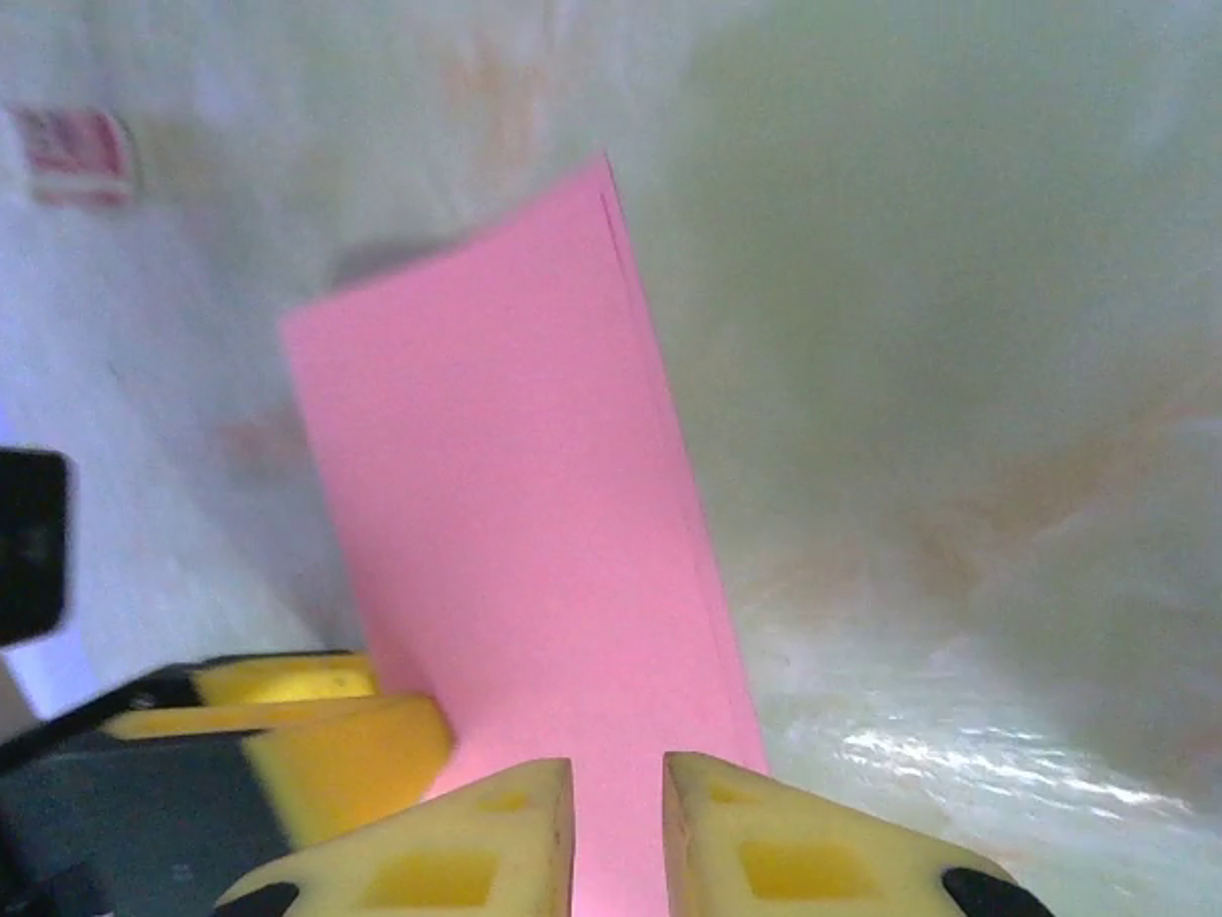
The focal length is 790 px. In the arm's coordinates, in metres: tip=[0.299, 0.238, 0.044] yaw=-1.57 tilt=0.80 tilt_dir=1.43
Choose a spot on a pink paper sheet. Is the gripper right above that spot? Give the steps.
Pink paper sheet: pixel (487, 404)
Where the gripper would land: (798, 665)
Offset right in the picture ~ -0.071 m
Offset up in the picture ~ 0.030 m
Picture right, in the arm's axes = (cos(yaw), sin(yaw)) = (cos(-1.57), sin(-1.57)) = (0.001, -1.000)
Picture up, in the arm's axes = (-sin(yaw), cos(yaw)) = (1.000, 0.001)
Move = offset right * picture right + offset up * picture up = -0.071 * (0.001, -1.000) + 0.030 * (1.000, 0.001) = (0.030, 0.071) m
Goal = tip + move = (0.299, 0.238) + (0.030, 0.071) = (0.329, 0.309) m
Distance to move = sqrt(0.030**2 + 0.071**2) = 0.077 m
Lined up (within 0.02 m)? 0.077 >= 0.02, so no
